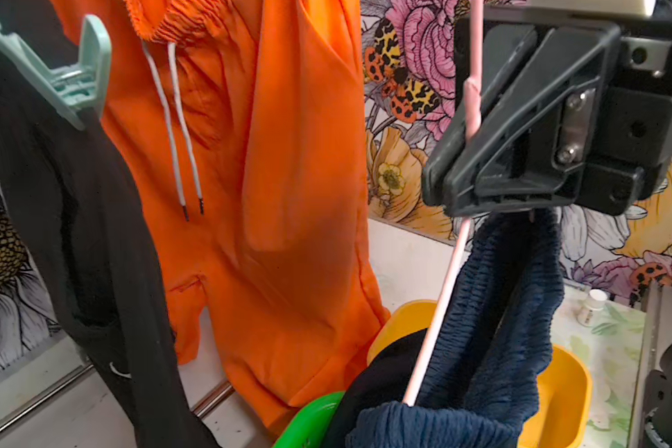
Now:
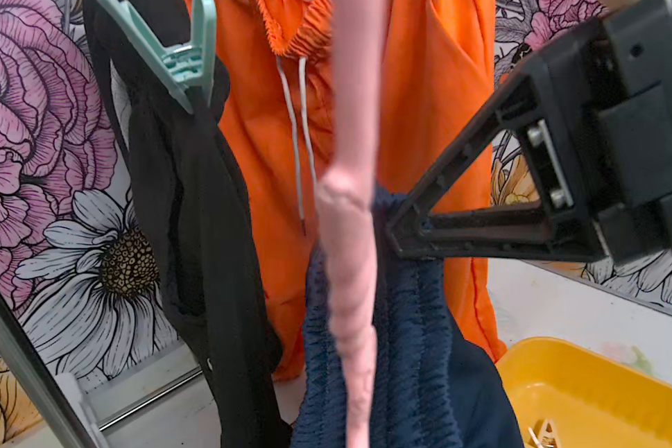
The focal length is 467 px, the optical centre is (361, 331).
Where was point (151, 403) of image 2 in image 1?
[31, 409]
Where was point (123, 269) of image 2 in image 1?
out of view
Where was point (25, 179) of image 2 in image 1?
out of view
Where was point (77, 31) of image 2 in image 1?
out of view
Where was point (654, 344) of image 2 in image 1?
hidden
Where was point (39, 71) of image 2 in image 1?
out of view
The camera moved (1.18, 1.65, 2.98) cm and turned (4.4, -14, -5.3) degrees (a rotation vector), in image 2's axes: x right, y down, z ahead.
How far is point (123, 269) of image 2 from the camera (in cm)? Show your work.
In image 1: out of view, so can't triangulate
Depth ~ 61.9 cm
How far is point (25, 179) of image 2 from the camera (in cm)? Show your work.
In image 1: out of view, so can't triangulate
Depth ~ 50.5 cm
